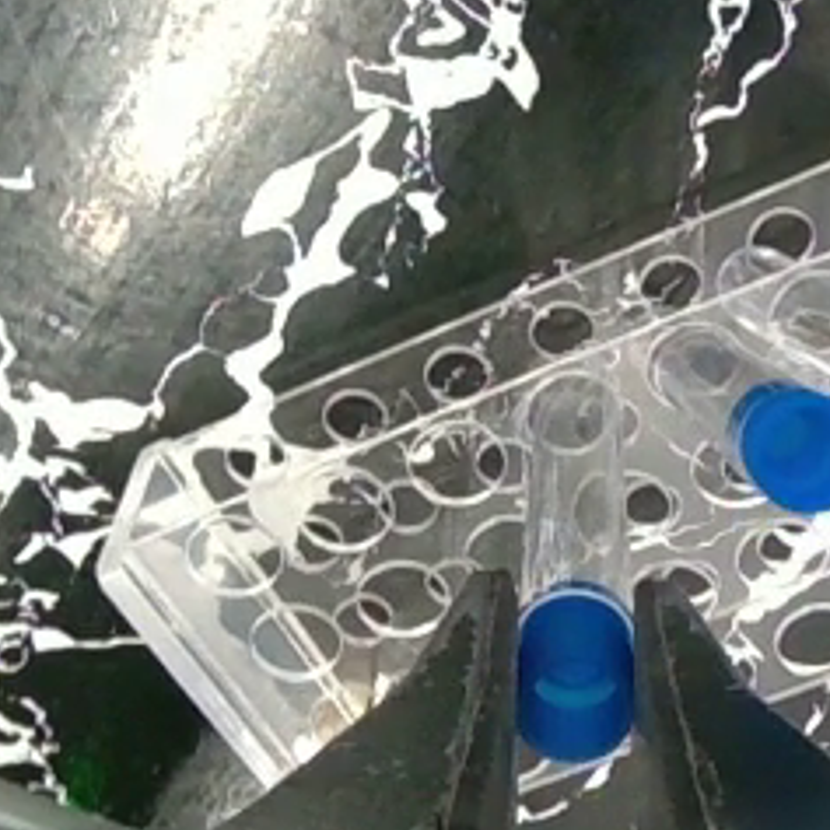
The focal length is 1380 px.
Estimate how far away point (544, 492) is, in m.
0.23
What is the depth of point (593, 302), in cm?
22.5
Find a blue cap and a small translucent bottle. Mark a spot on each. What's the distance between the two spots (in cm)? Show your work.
Blue cap: pixel (800, 439), depth ≈ 14.3 cm
Small translucent bottle: pixel (572, 642), depth ≈ 13.8 cm
Difference across the image ≈ 3.1 cm
Depth difference = 14.3 - 13.8 = 0.5 cm
Total distance = √(difference across the image² + depth difference²) = √(3.1² + 0.5²) = 3.1 cm
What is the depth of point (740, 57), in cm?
20.8
